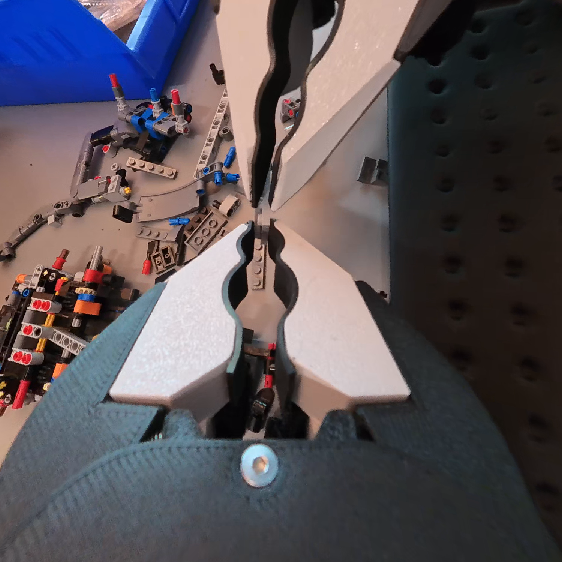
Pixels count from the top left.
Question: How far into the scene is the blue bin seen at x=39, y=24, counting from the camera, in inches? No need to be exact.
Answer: 8

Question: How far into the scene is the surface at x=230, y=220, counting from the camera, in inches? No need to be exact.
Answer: 8

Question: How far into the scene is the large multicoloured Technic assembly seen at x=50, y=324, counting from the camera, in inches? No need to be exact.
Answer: 8

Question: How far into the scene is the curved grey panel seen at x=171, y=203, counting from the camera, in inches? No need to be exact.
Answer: 9

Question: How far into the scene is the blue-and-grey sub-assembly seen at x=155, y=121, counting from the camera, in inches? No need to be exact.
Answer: 9

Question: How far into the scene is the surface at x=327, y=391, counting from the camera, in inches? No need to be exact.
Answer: 3

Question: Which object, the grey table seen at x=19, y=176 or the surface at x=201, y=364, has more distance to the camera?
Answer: grey table seen at x=19, y=176

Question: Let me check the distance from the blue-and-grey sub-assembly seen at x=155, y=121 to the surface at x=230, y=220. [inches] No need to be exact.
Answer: 4

